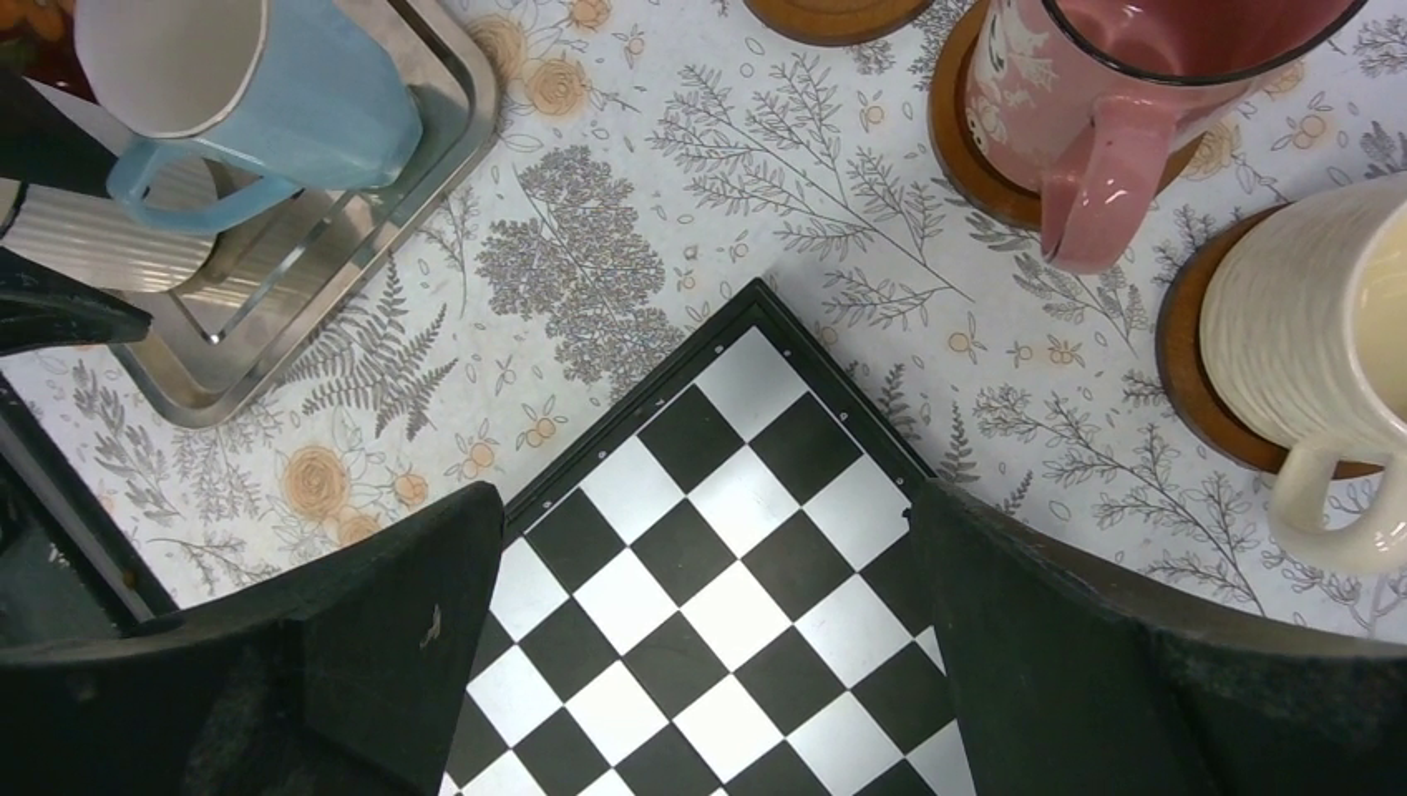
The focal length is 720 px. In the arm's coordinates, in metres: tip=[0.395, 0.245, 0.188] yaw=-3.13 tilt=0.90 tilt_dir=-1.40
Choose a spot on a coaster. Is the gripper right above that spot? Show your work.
Coaster: at (1203, 413)
Going straight down, the gripper lands at: (786, 451)
Gap right in the picture: about 0.166 m
Gap up in the picture: about 0.015 m
Picture right, in the arm's axes = (cos(yaw), sin(yaw)) = (cos(-3.13), sin(-3.13)) = (-1.000, -0.012)
Picture up, in the arm's axes = (-sin(yaw), cos(yaw)) = (0.012, -1.000)
Move = gap right * picture right + gap up * picture up = 0.166 * (-1.000, -0.012) + 0.015 * (0.012, -1.000) = (-0.166, -0.017) m
Goal = tip + move = (0.395, 0.245) + (-0.166, -0.017) = (0.229, 0.228) m
Length of the move = sqrt((-0.166)^2 + (-0.017)^2) = 0.167 m
Lined up (within 0.02 m)? 0.167 >= 0.02, so no
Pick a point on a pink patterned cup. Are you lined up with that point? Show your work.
Pink patterned cup: at (1105, 78)
Going straight down, the gripper lands at: (786, 451)
Gap right in the picture: about 0.095 m
Gap up in the picture: about 0.104 m
Picture right, in the arm's axes = (cos(yaw), sin(yaw)) = (cos(-3.13), sin(-3.13)) = (-1.000, -0.012)
Picture up, in the arm's axes = (-sin(yaw), cos(yaw)) = (0.012, -1.000)
Move = gap right * picture right + gap up * picture up = 0.095 * (-1.000, -0.012) + 0.104 * (0.012, -1.000) = (-0.094, -0.105) m
Goal = tip + move = (0.395, 0.245) + (-0.094, -0.105) = (0.301, 0.140) m
Length of the move = sqrt((-0.094)^2 + (-0.105)^2) = 0.141 m
Lined up (within 0.02 m)? 0.141 >= 0.02, so no
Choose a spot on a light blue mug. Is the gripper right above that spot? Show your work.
Light blue mug: at (251, 83)
Going straight down, the gripper lands at: (786, 451)
Gap right in the picture: about -0.176 m
Gap up in the picture: about 0.134 m
Picture right, in the arm's axes = (cos(yaw), sin(yaw)) = (cos(-3.13), sin(-3.13)) = (-1.000, -0.012)
Picture up, in the arm's axes = (-sin(yaw), cos(yaw)) = (0.012, -1.000)
Move = gap right * picture right + gap up * picture up = -0.176 * (-1.000, -0.012) + 0.134 * (0.012, -1.000) = (0.178, -0.132) m
Goal = tip + move = (0.395, 0.245) + (0.178, -0.132) = (0.573, 0.113) m
Length of the move = sqrt(0.178^2 + (-0.132)^2) = 0.222 m
Lined up (within 0.02 m)? 0.222 >= 0.02, so no
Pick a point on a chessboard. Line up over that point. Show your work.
Chessboard: at (710, 659)
Going straight down, the gripper lands at: (786, 451)
Gap right in the picture: about -0.035 m
Gap up in the picture: about -0.091 m
Picture right, in the arm's axes = (cos(yaw), sin(yaw)) = (cos(-3.13), sin(-3.13)) = (-1.000, -0.012)
Picture up, in the arm's axes = (-sin(yaw), cos(yaw)) = (0.012, -1.000)
Move = gap right * picture right + gap up * picture up = -0.035 * (-1.000, -0.012) + (-0.091) * (0.012, -1.000) = (0.034, 0.091) m
Goal = tip + move = (0.395, 0.245) + (0.034, 0.091) = (0.429, 0.336) m
Length of the move = sqrt(0.034^2 + 0.091^2) = 0.097 m
Lined up already (within 0.02 m)? 0.097 >= 0.02, so no
